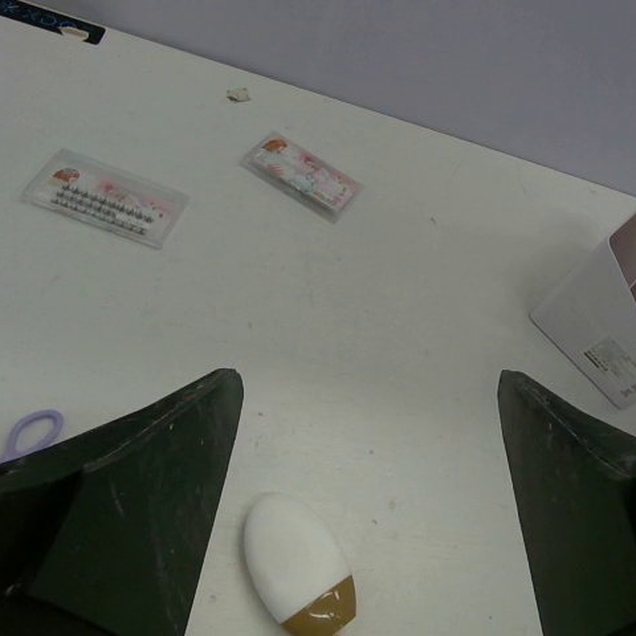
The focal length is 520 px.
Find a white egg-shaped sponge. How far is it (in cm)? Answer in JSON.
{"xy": [297, 563], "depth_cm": 35.0}
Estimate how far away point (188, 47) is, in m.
0.604
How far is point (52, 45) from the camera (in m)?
0.538
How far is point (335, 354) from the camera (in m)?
0.466
